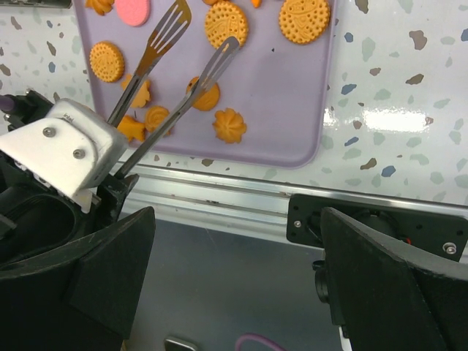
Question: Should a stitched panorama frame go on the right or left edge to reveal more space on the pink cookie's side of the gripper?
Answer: left

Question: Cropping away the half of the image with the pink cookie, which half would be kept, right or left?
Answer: right

